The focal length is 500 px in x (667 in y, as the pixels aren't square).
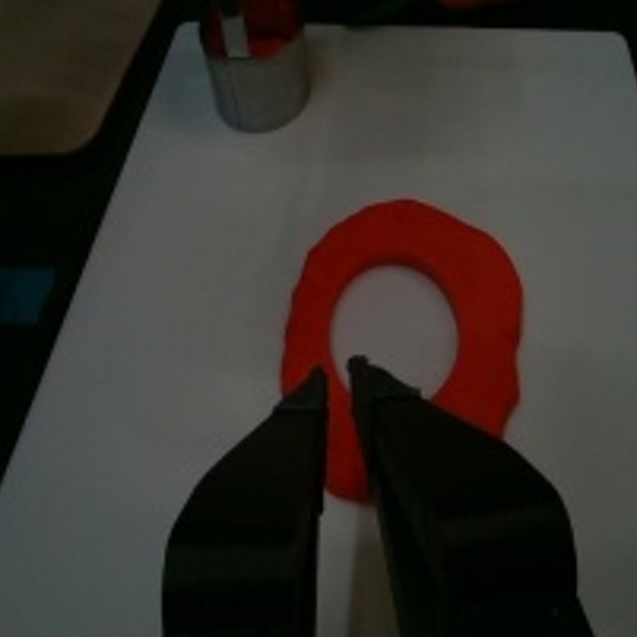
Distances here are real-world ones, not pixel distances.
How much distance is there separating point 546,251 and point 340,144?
4.51 inches

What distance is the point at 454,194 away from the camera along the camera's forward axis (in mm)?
249

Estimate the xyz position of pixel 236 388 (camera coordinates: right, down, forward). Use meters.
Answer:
(-0.035, 0.022, 0.215)

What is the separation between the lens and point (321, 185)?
0.853 ft

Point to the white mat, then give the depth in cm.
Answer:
(147,375), 22.2 cm

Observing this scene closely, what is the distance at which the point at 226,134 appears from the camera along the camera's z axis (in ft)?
0.930

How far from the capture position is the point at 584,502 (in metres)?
0.181

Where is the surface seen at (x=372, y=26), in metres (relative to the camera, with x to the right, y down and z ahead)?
(0.034, -0.140, 0.314)

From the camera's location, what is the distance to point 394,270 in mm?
231

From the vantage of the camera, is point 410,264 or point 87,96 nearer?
point 410,264

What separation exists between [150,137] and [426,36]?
0.173 metres

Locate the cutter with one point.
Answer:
(255, 58)

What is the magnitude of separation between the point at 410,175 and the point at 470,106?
0.053 m

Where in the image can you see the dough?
[404,312]

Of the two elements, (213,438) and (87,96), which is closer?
(213,438)

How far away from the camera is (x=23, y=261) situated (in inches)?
10.16

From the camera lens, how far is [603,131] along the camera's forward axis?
25.8cm

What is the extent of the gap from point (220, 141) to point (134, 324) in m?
0.096

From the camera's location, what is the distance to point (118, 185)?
274 millimetres
